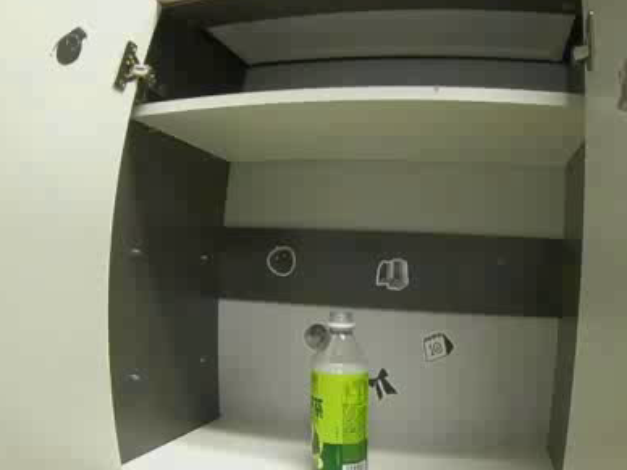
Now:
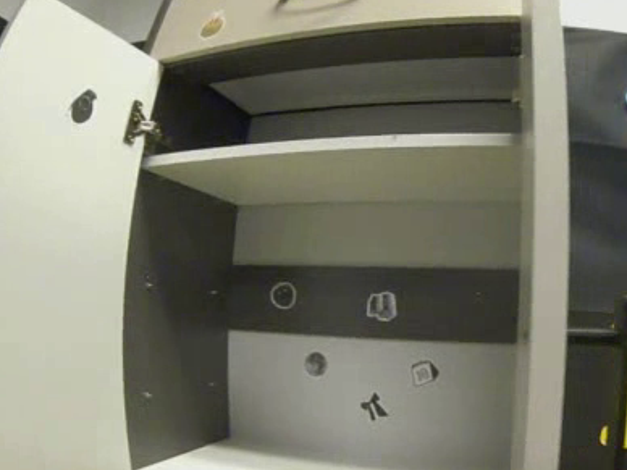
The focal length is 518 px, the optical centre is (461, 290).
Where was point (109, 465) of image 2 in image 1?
[95, 458]
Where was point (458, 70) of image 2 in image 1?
[495, 24]
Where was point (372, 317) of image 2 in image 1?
[381, 286]
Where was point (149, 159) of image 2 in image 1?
[141, 107]
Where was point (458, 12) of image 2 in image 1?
out of view
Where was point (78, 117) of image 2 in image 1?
[64, 57]
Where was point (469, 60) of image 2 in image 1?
[510, 14]
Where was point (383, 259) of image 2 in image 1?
[394, 223]
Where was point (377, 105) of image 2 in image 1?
[390, 59]
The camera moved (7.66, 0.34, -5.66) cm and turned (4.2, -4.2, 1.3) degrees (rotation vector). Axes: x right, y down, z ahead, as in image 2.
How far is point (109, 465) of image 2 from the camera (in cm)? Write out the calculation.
In image 1: (95, 458)
Lens distortion: too large to triangulate
Depth ≈ 47.5 cm
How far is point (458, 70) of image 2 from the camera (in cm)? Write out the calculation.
In image 1: (495, 24)
Lens distortion: too large to triangulate
Depth ≈ 64.3 cm
